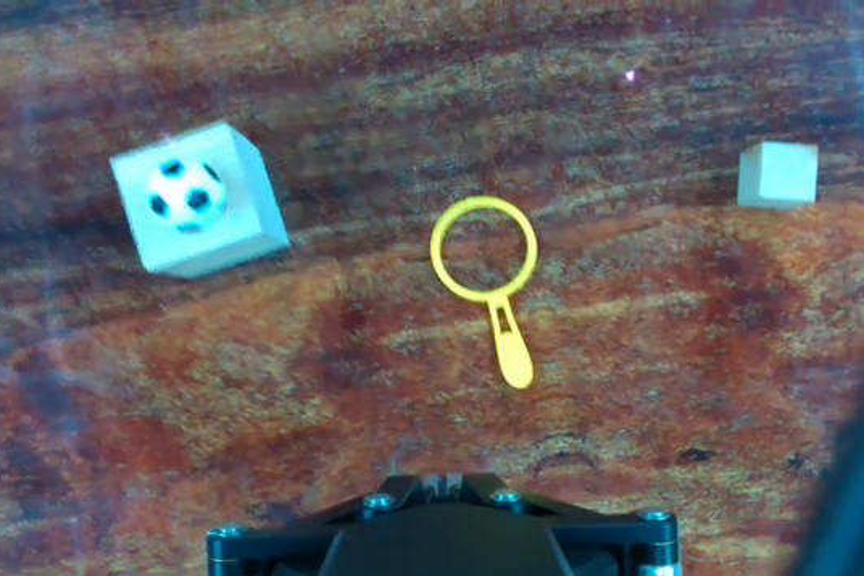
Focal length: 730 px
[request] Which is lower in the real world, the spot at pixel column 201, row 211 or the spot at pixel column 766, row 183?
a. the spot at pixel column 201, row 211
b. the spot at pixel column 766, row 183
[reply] b
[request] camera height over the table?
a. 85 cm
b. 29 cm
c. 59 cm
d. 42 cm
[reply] d
